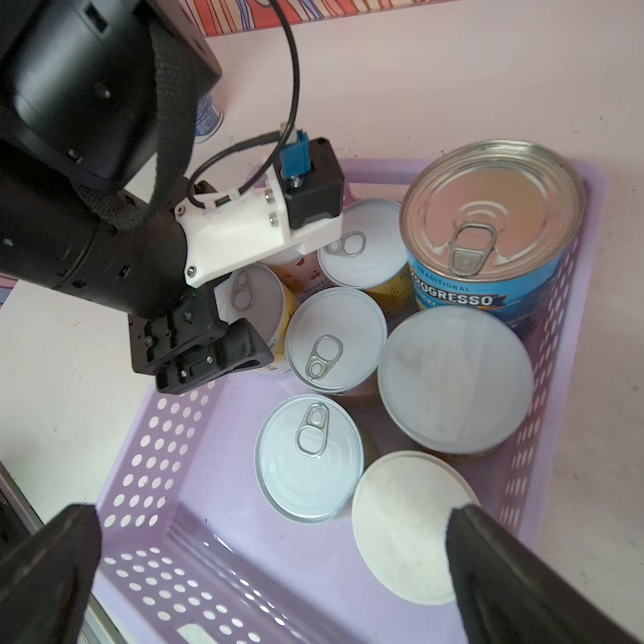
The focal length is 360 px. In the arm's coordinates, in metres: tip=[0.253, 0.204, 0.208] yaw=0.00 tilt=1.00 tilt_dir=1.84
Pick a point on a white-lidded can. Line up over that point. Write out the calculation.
White-lidded can: pixel (412, 525)
Going straight down, the gripper lands at: (370, 526)
Error right in the picture ≈ 0.023 m
Error up in the picture ≈ 0.001 m
Picture right, in the arm's axes = (cos(yaw), sin(yaw)) = (cos(0.00), sin(0.00)) = (1.000, 0.000)
Picture up, in the arm's axes = (-sin(yaw), cos(yaw)) = (0.000, 1.000)
Move = error right × picture right + error up × picture up = 0.023 × (1.000, 0.000) + 0.001 × (0.000, 1.000) = (0.023, 0.001) m
Goal = tip + move = (0.253, 0.204) + (0.023, 0.001) = (0.276, 0.205) m
Distance to move = √(0.023² + 0.001²) = 0.023 m
Already lined up (within 0.02 m)? 0.023 ≥ 0.02, so no
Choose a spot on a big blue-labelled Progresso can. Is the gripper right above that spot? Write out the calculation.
Big blue-labelled Progresso can: pixel (490, 222)
Going straight down, the gripper lands at: (370, 526)
Error right in the picture ≈ 0.088 m
Error up in the picture ≈ 0.137 m
Picture right, in the arm's axes = (cos(yaw), sin(yaw)) = (cos(0.00), sin(0.00)) = (1.000, 0.000)
Picture up, in the arm's axes = (-sin(yaw), cos(yaw)) = (0.000, 1.000)
Move = error right × picture right + error up × picture up = 0.088 × (1.000, 0.000) + 0.137 × (0.000, 1.000) = (0.088, 0.137) m
Goal = tip + move = (0.253, 0.204) + (0.088, 0.137) = (0.341, 0.341) m
Distance to move = √(0.088² + 0.137²) = 0.163 m
Lined up (within 0.02 m)? 0.163 ≥ 0.02, so no
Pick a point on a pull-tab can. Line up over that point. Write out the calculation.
Pull-tab can: pixel (308, 456)
Going straight down, the gripper lands at: (370, 526)
Error right in the picture ≈ -0.039 m
Error up in the picture ≈ 0.038 m
Picture right, in the arm's axes = (cos(yaw), sin(yaw)) = (cos(0.00), sin(0.00)) = (1.000, 0.000)
Picture up, in the arm's axes = (-sin(yaw), cos(yaw)) = (0.000, 1.000)
Move = error right × picture right + error up × picture up = -0.039 × (1.000, 0.000) + 0.038 × (0.000, 1.000) = (-0.039, 0.038) m
Goal = tip + move = (0.253, 0.204) + (-0.039, 0.038) = (0.214, 0.242) m
Distance to move = √((-0.039)² + 0.038²) = 0.054 m
Already lined up (within 0.02 m)? 0.054 ≥ 0.02, so no
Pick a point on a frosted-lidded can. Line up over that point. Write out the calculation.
Frosted-lidded can: pixel (456, 379)
Going straight down, the gripper lands at: (370, 526)
Error right in the picture ≈ 0.057 m
Error up in the picture ≈ 0.066 m
Picture right, in the arm's axes = (cos(yaw), sin(yaw)) = (cos(0.00), sin(0.00)) = (1.000, 0.000)
Picture up, in the arm's axes = (-sin(yaw), cos(yaw)) = (0.000, 1.000)
Move = error right × picture right + error up × picture up = 0.057 × (1.000, 0.000) + 0.066 × (0.000, 1.000) = (0.057, 0.066) m
Goal = tip + move = (0.253, 0.204) + (0.057, 0.066) = (0.310, 0.270) m
Distance to move = √(0.057² + 0.066²) = 0.087 m
Already lined up (within 0.02 m)? 0.087 ≥ 0.02, so no
